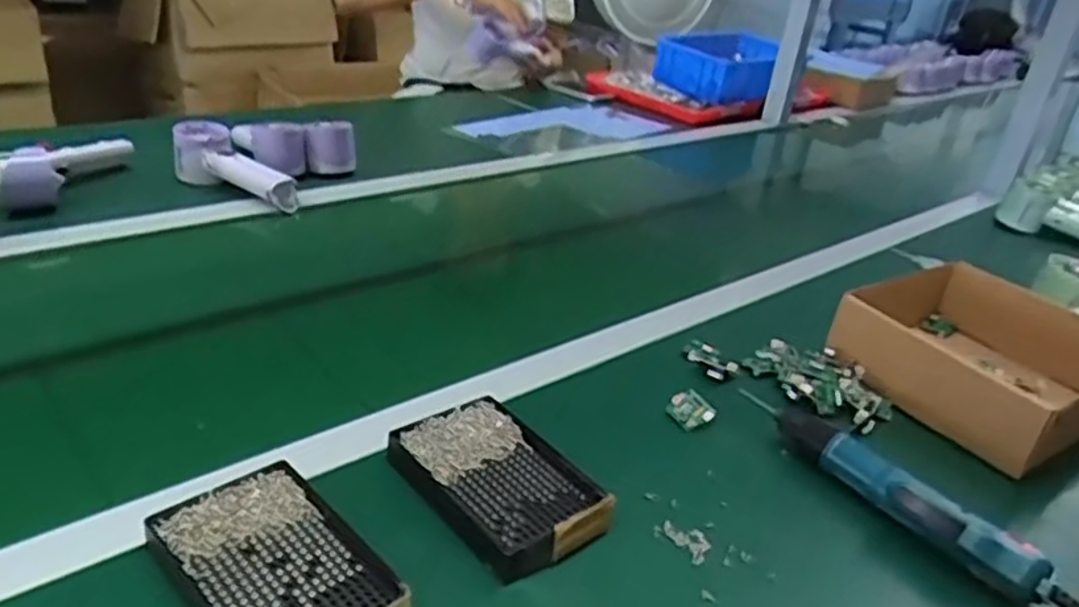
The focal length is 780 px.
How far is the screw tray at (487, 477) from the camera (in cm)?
52.5
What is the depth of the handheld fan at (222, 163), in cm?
95.6
